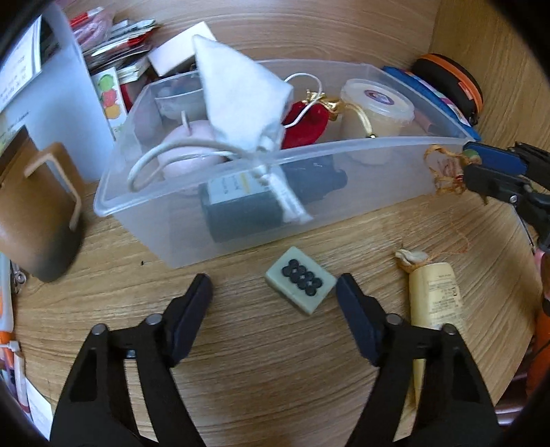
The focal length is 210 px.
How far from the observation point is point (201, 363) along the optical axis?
95 mm

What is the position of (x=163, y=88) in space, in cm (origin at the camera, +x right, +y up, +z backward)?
(-10.7, 12.9, -15.2)

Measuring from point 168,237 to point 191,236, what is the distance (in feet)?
0.04

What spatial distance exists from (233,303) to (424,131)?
8.88 inches

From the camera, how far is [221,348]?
4.00 inches

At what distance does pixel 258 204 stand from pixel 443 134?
18.3 cm

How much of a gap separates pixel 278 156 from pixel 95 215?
18.8 centimetres

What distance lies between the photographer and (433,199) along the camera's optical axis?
0.17m

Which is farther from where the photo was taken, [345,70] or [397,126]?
[345,70]

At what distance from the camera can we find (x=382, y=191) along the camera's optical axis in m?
0.13

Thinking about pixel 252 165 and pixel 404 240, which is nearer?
pixel 252 165

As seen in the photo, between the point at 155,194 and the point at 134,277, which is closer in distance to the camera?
the point at 155,194

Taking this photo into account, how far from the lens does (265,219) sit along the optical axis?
4.46 inches

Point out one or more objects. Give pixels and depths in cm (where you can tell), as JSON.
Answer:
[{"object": "clear plastic bin", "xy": [343, 148]}, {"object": "cream tube", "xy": [435, 296], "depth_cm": 9.5}, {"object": "dark bottle", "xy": [240, 210], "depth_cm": 9.8}, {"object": "pale mahjong tile", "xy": [300, 279], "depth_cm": 11.0}, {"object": "red pouch", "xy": [304, 126], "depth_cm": 17.3}, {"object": "pink candle", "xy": [192, 151], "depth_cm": 12.7}]

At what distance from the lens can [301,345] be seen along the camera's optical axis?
105mm

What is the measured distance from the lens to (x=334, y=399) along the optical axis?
8.5 cm

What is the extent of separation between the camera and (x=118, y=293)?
0.369 feet

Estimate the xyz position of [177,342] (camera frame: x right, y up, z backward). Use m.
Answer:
(-0.037, -0.045, -0.065)
